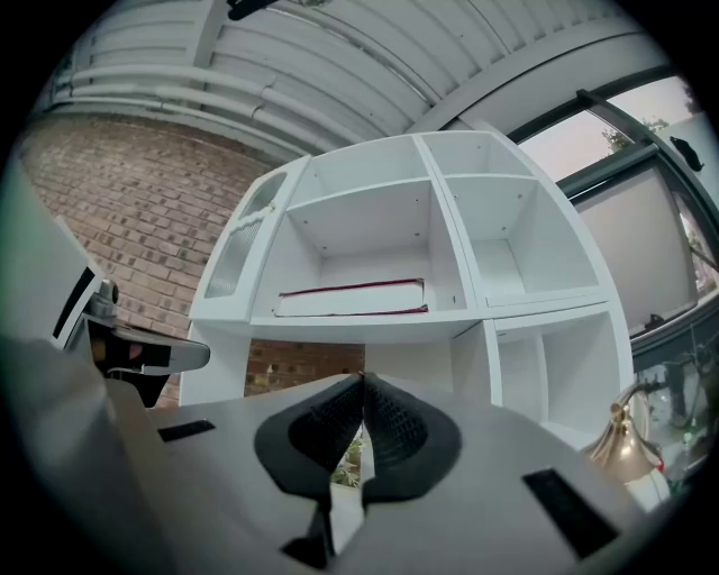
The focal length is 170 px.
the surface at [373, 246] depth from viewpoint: 590mm
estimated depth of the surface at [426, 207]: 423mm
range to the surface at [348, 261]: 623mm
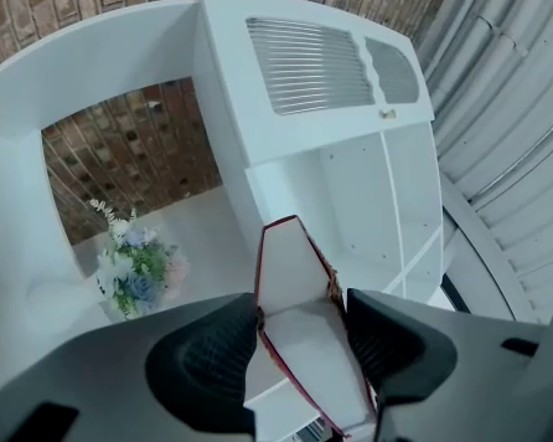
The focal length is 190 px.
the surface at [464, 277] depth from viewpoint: 1219mm
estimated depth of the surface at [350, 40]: 280mm
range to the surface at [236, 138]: 237mm
